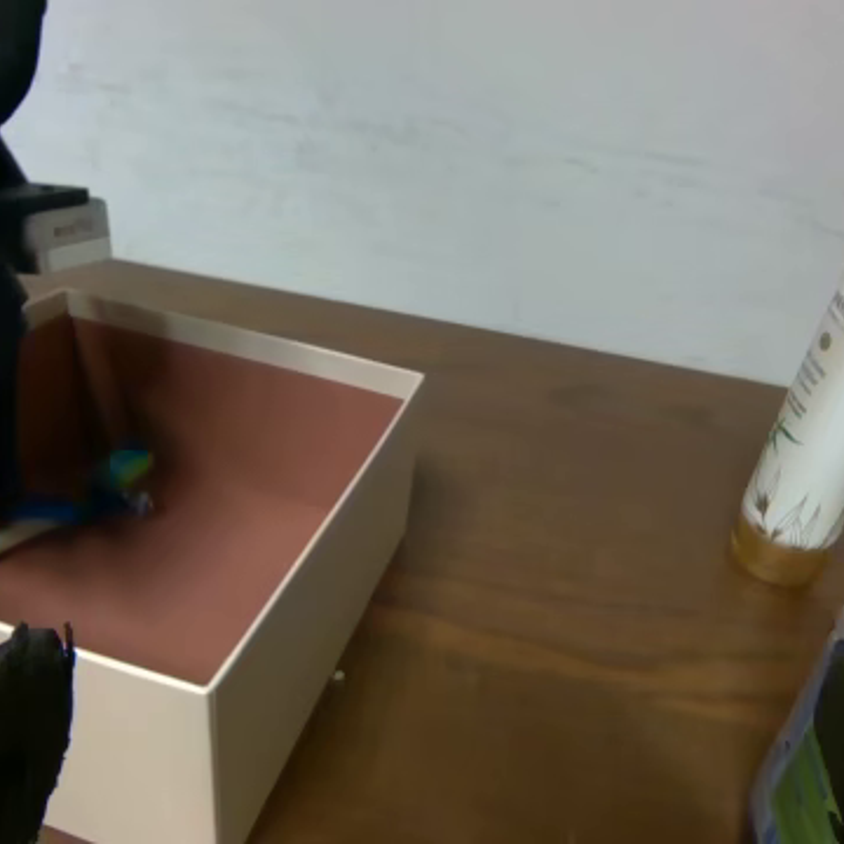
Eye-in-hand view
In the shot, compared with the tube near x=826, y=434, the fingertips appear lower.
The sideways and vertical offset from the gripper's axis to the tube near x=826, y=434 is 16.9 centimetres to the right and 7.4 centimetres down.
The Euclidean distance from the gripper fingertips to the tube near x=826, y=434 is 29.6 centimetres.
